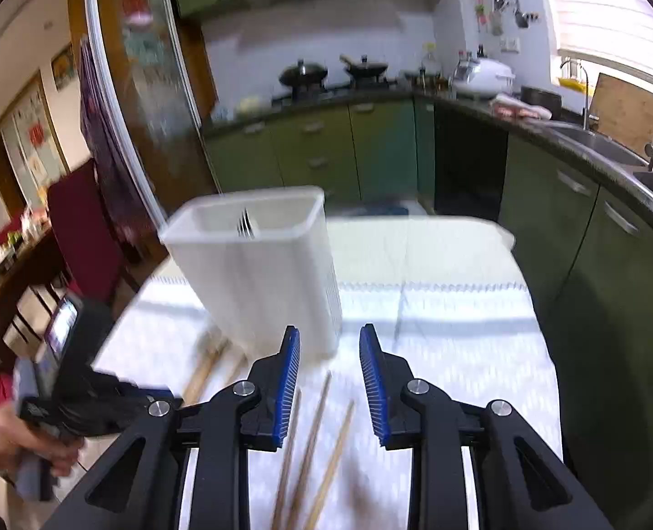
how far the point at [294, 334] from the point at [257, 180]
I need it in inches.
Close to 67.7 in.

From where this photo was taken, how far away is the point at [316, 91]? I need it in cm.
Maybe 156.0 cm.

